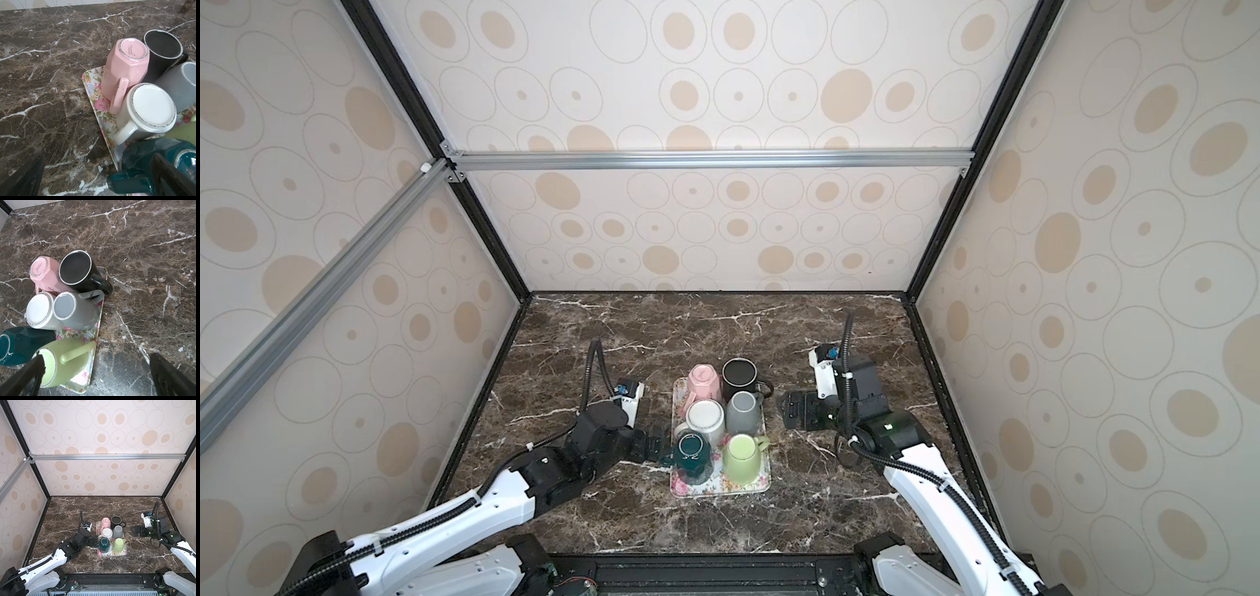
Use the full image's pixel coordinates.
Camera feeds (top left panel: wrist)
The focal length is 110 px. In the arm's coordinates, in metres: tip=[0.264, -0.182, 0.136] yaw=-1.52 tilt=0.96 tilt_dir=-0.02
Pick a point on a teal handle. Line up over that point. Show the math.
Teal handle: pixel (128, 182)
Where the gripper would land: (88, 161)
Gap right in the picture ≈ 0.047 m
Gap up in the picture ≈ -0.022 m
Picture right, in the arm's axes = (cos(yaw), sin(yaw)) = (cos(-1.52), sin(-1.52)) = (0.051, -0.999)
Picture up, in the arm's axes = (-sin(yaw), cos(yaw)) = (0.999, 0.051)
Move = gap right * picture right + gap up * picture up = 0.047 * (0.051, -0.999) + (-0.022) * (0.999, 0.051) = (-0.020, -0.048) m
Target = tip + move = (0.264, -0.182) + (-0.020, -0.048) = (0.244, -0.230) m
Distance to move = sqrt((-0.020)^2 + (-0.048)^2) = 0.052 m
Lined up before moving (within 0.02 m)? 0.052 >= 0.02, so no
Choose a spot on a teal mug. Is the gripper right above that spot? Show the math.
Teal mug: pixel (187, 166)
Where the gripper would land: (88, 161)
Gap right in the picture ≈ 0.097 m
Gap up in the picture ≈ -0.006 m
Picture right, in the arm's axes = (cos(yaw), sin(yaw)) = (cos(-1.52), sin(-1.52)) = (0.051, -0.999)
Picture up, in the arm's axes = (-sin(yaw), cos(yaw)) = (0.999, 0.051)
Move = gap right * picture right + gap up * picture up = 0.097 * (0.051, -0.999) + (-0.006) * (0.999, 0.051) = (-0.001, -0.097) m
Target = tip + move = (0.264, -0.182) + (-0.001, -0.097) = (0.263, -0.279) m
Distance to move = sqrt((-0.001)^2 + (-0.097)^2) = 0.097 m
Lined up (within 0.02 m)? 0.097 >= 0.02, so no
